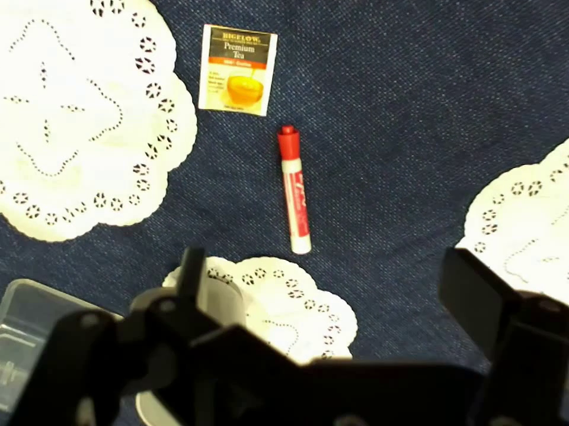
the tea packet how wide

57 millimeters

